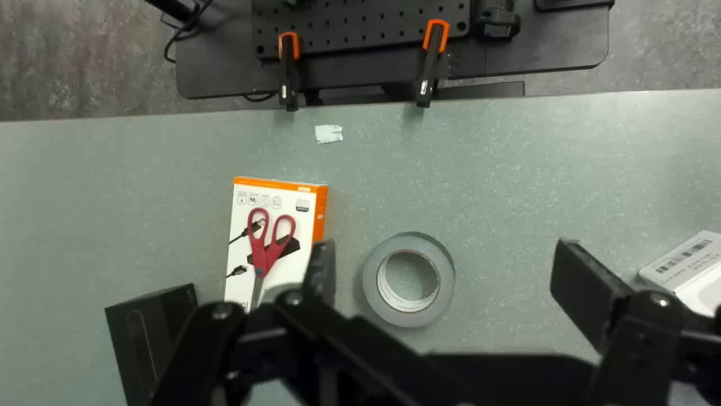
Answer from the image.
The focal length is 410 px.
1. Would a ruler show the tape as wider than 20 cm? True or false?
false
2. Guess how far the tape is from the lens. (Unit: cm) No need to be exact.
55 cm
